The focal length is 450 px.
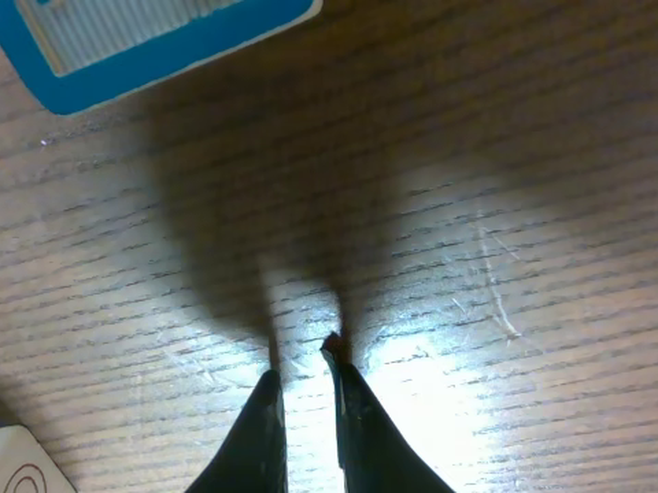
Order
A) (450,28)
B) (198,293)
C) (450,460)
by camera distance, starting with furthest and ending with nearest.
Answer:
(450,460)
(198,293)
(450,28)

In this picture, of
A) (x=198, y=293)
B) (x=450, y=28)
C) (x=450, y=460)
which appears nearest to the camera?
(x=450, y=28)

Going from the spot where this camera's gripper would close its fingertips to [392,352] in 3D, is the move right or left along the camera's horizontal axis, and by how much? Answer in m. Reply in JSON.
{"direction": "right", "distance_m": 0.020}

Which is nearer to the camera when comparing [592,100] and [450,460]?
[592,100]

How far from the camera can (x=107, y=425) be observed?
0.106 meters

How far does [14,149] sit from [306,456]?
3.66 inches

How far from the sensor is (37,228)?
0.267ft

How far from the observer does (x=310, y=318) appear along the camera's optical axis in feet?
0.299

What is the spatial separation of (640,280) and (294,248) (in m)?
0.066

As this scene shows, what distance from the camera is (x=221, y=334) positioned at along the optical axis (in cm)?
9.3

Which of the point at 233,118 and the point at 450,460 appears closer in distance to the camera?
the point at 233,118

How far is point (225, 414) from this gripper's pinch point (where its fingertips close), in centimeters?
2.1

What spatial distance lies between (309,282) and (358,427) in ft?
0.096

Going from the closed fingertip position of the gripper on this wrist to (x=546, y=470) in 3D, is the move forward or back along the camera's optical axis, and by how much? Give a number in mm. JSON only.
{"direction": "forward", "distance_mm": 18}

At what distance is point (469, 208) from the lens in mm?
81

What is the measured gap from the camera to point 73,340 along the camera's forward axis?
9.4 cm

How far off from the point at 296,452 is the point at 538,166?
8.4 centimetres

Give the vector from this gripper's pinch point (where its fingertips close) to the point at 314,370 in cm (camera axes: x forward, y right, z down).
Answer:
(0.3, 0.4, -0.7)

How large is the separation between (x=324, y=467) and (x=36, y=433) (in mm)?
74

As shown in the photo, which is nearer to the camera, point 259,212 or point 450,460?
point 259,212

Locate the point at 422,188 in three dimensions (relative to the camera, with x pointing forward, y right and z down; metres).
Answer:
(0.079, 0.016, -0.010)

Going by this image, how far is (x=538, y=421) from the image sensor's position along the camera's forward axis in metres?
0.105

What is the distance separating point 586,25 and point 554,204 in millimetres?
28

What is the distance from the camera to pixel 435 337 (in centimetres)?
9.4

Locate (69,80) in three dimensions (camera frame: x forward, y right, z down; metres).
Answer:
(0.041, -0.025, -0.016)

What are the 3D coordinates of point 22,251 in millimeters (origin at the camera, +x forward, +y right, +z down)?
(84, -61, 1)

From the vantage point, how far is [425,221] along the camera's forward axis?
8.2 cm
